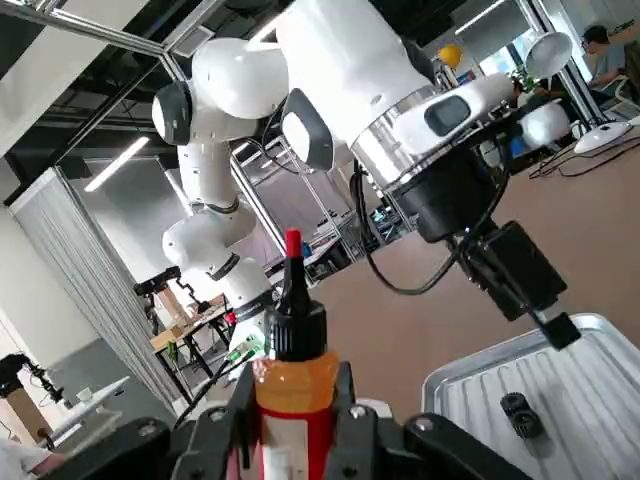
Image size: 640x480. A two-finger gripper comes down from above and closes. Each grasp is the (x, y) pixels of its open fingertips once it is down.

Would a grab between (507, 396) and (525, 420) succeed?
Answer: No

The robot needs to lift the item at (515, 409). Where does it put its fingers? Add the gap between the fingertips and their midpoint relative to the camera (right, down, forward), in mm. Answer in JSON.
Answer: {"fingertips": [[499, 427], [546, 405]], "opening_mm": 43, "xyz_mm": [172, 150, 329]}

